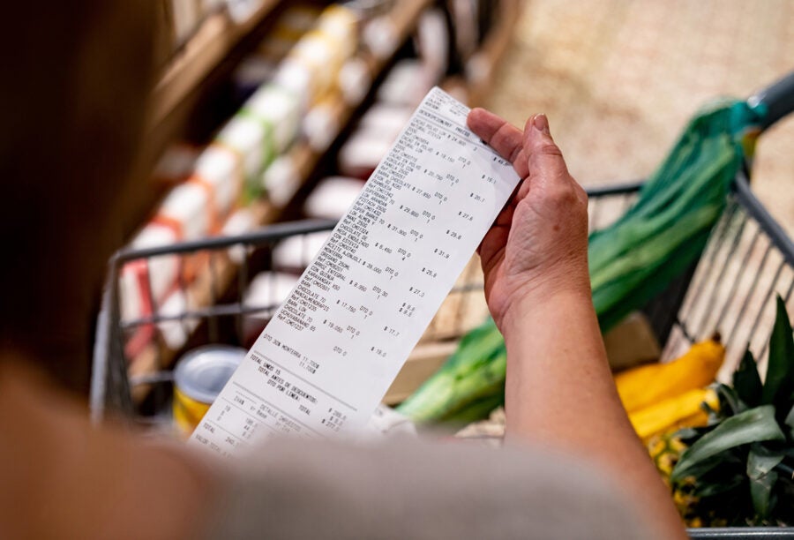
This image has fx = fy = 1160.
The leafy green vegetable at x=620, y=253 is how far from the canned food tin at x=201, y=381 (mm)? About 338 millimetres.
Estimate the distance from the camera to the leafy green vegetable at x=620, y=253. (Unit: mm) About 908 millimetres.
